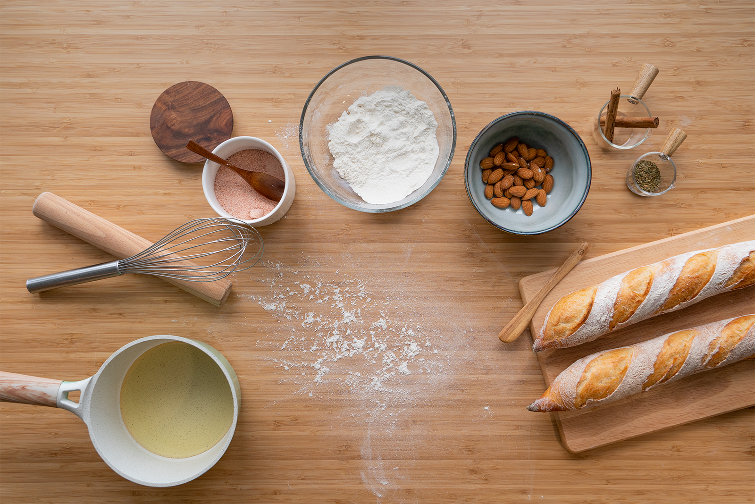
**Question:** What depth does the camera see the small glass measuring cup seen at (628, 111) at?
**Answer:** Approximately 59.3 cm

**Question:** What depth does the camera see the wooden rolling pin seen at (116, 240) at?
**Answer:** Approximately 56.5 cm

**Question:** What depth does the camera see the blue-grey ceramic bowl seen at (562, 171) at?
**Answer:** Approximately 56.5 cm

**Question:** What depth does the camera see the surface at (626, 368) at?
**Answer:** Approximately 53.4 cm

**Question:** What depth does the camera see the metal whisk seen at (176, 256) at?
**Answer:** Approximately 58.2 cm

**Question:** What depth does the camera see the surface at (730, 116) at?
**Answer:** Approximately 58.9 cm

